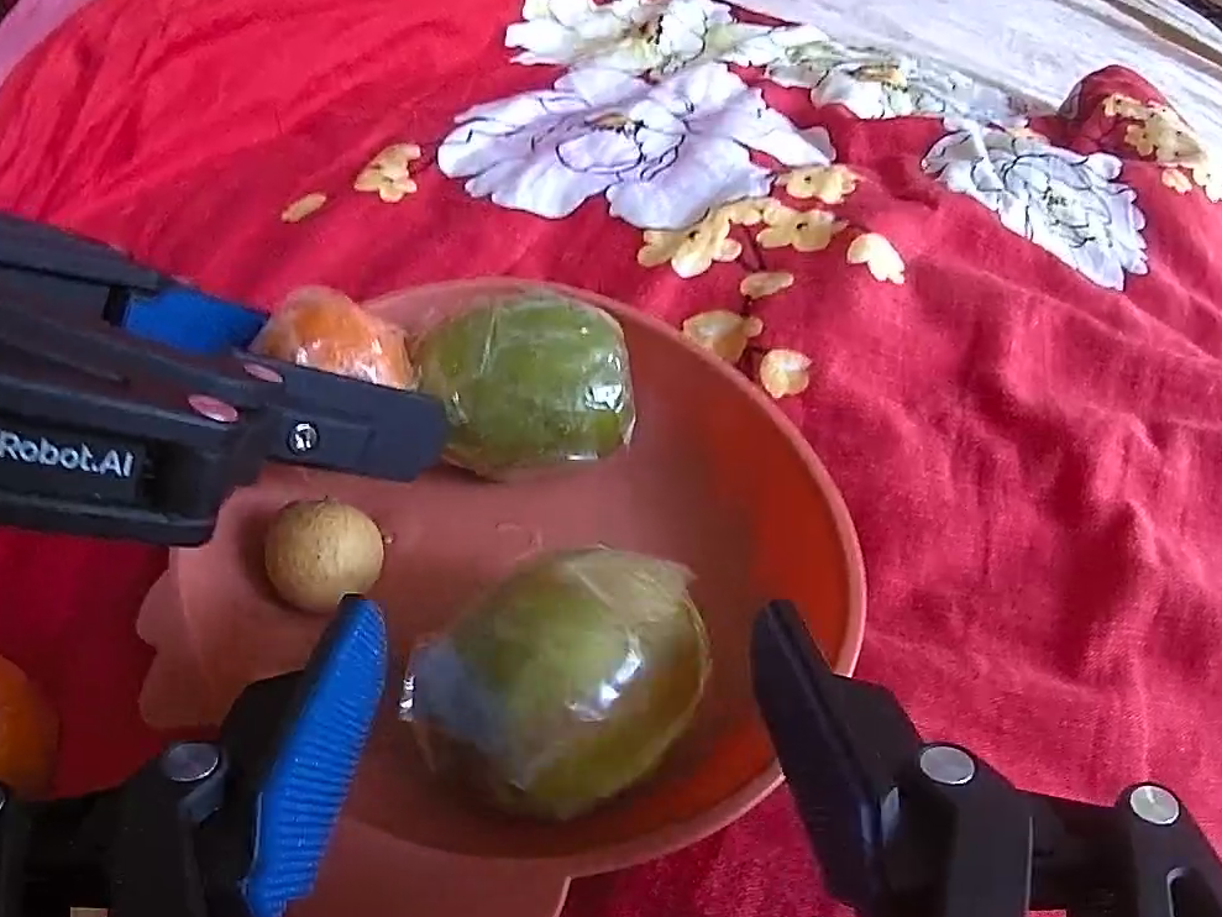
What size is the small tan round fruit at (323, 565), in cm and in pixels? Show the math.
Physical size ~ 2.5 cm
Opposite edges: (323, 498), (323, 616)
Size in pixels = 616 - 498 = 118 px
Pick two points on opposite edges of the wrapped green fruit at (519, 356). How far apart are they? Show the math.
Physical size ~ 4.5 cm
Opposite edges: (505, 285), (541, 468)
Size in pixels = sqrt((541 - 505)**2 + (468 - 285)**2) = 187 px
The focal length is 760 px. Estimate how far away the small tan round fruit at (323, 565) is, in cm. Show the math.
Distance = focal length * physical size / size in pixels = 760 * 2.5 / 118 = 16.1 cm
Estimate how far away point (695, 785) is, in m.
0.111
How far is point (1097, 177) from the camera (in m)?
0.257
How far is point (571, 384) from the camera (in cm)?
16.5
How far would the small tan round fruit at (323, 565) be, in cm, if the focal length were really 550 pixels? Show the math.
Distance = focal length * physical size / size in pixels = 550 * 2.5 / 118 = 11.7 cm
